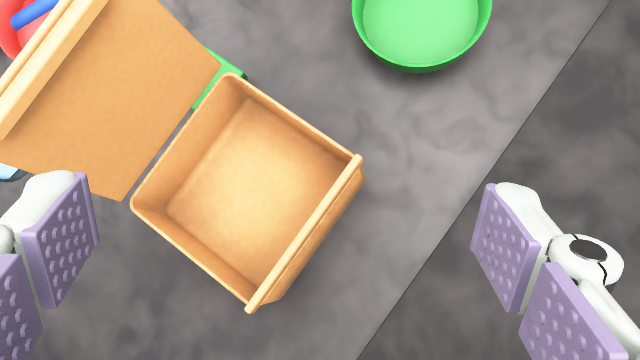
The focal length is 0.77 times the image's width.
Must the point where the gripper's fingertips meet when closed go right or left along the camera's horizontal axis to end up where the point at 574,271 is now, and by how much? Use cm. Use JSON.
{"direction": "right", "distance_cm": 6.3}

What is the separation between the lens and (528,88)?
40.0 centimetres

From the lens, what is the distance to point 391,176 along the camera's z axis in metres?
0.406

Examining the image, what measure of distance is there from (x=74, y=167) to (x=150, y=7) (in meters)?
0.114

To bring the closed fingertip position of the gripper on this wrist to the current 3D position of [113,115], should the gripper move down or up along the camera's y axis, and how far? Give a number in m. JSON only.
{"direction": "up", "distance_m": 0.051}

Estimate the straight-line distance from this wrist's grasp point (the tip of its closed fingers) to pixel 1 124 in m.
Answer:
0.200

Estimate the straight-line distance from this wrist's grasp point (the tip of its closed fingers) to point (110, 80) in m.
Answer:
0.219

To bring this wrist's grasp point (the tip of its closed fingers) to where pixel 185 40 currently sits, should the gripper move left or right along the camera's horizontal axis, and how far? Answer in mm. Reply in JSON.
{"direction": "left", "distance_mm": 83}

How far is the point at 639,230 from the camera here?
0.365 metres

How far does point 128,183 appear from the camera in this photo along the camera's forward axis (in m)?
0.370

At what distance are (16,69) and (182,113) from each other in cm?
12.8

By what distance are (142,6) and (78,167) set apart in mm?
112

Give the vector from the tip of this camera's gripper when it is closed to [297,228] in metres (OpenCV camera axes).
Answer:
(-0.010, 0.031, 0.269)

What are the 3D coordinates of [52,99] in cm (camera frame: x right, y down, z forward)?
(-15.3, -4.6, 28.4)

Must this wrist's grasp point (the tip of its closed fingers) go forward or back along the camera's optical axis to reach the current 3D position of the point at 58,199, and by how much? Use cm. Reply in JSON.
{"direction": "back", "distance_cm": 2.2}

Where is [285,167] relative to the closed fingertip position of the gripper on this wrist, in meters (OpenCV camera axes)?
(-0.021, -0.019, 0.279)

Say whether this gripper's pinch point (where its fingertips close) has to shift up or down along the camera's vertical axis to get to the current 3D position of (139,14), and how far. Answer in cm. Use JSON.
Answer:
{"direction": "up", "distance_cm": 10.8}

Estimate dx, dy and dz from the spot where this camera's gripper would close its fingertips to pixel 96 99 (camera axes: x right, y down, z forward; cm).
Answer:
(-13.0, -5.8, 16.8)

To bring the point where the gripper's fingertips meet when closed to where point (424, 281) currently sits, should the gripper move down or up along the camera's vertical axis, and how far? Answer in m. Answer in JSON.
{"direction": "down", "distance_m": 0.070}

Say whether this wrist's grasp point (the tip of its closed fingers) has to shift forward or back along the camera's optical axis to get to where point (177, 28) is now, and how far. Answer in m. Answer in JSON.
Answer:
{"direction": "forward", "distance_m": 0.187}
